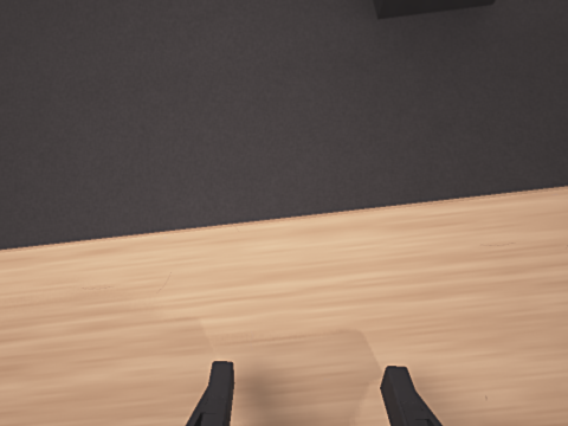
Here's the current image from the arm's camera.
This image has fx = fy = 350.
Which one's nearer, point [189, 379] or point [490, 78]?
Point [189, 379].

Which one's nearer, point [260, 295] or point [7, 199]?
Point [260, 295].

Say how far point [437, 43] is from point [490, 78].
23.1 cm.

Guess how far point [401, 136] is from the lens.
120.0 cm.

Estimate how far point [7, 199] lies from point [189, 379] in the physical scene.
137.2 cm.

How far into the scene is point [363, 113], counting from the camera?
123.0 cm.

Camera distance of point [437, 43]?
131.4 cm.

